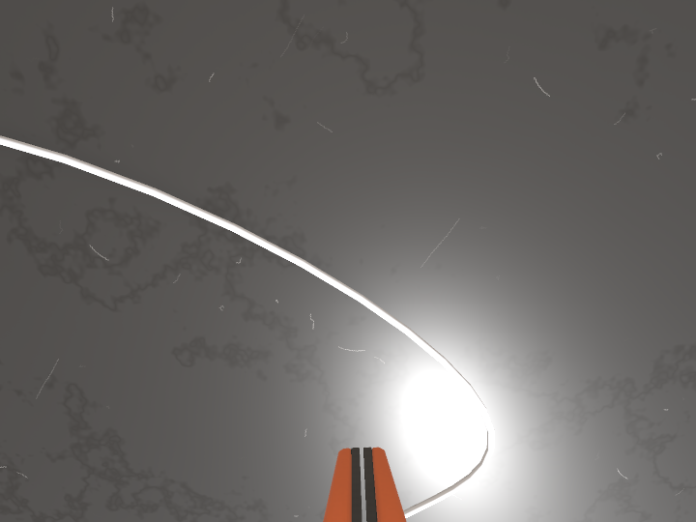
Up or down, going by the wrist camera, to point the end effector at the point at (179, 87)? Answer in JSON.
Answer:
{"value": "up"}
teleop check: sideways distance from claw to the point at (509, 346) (centimeters)? Answer in JSON. Use signs: + is right.
Answer:
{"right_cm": 8}
So is the point at (179, 87) left of the fingers, or right of them? Answer in JSON.
Answer:
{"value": "left"}
Along the approach vector, what's the offset from the TCP to the point at (179, 87) (centimeters)? Answer in JSON.
Answer:
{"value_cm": 10}
I'm aiming for the point at (20, 467): left or right from here? Answer in JSON.
Answer:
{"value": "left"}
